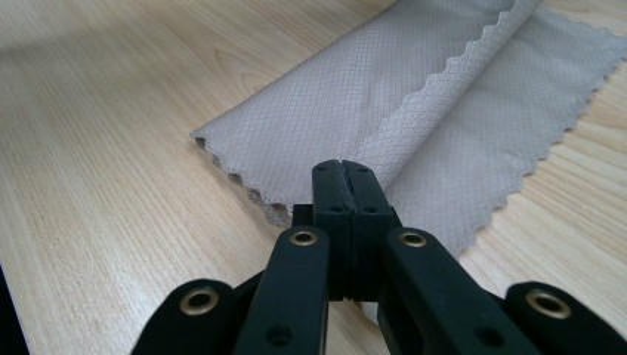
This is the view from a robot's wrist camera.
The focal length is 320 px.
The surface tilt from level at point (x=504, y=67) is 0°.
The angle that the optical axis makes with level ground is 55°.
